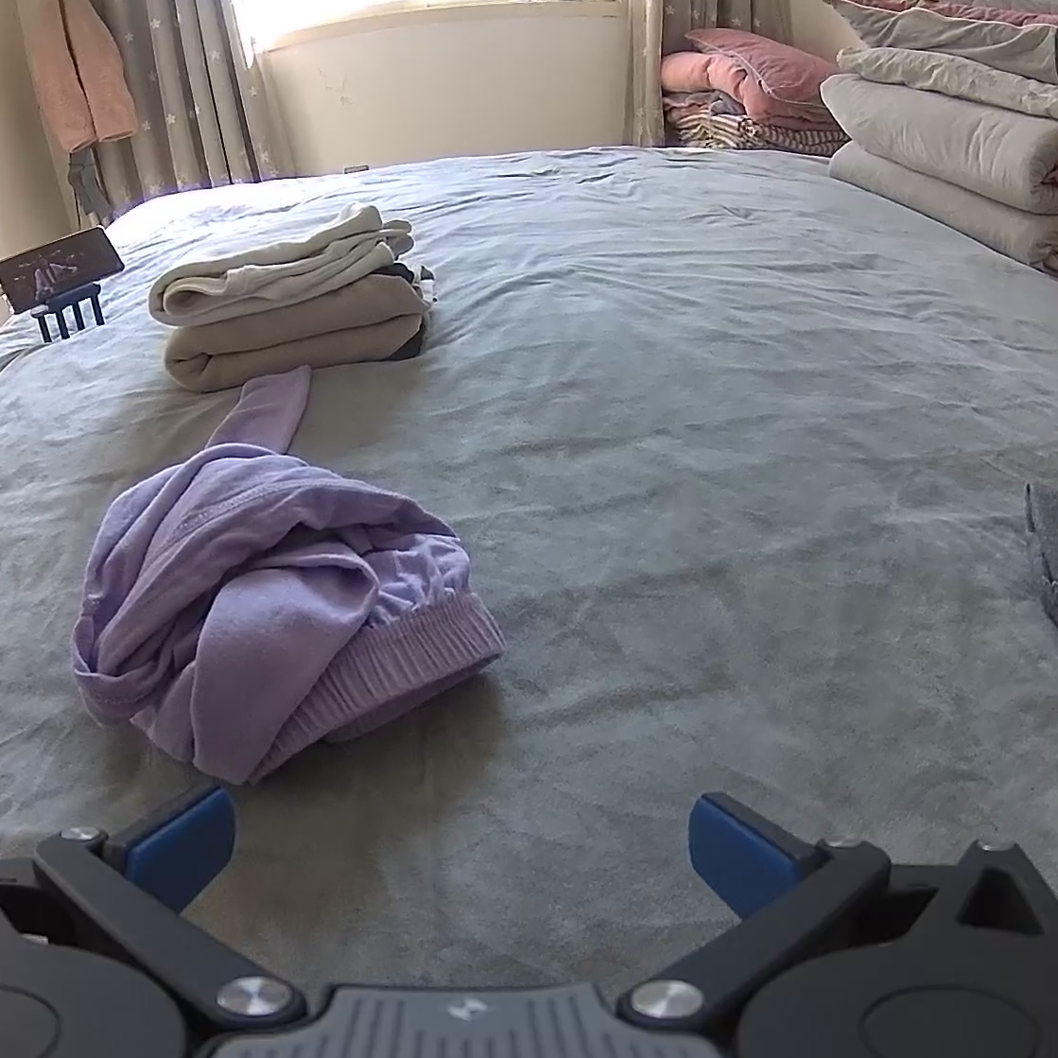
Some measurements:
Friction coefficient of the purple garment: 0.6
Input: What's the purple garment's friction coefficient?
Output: 0.6
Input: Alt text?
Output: A gripper over a grey-covered bed with a crumpled purple garment and a stack of folded fabric.
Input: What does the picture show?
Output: A two-fingered gripper faces a bed in a bright room, with clothing lying on the bed and pillows and folded bedding piled beyond it.
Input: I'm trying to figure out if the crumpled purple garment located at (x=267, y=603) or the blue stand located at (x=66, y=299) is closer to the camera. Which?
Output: the crumpled purple garment
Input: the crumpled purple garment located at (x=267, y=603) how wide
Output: roughly 138 mm
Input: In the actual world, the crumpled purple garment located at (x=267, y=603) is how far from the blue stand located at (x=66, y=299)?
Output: roughly 705 mm
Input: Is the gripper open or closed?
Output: It is open.
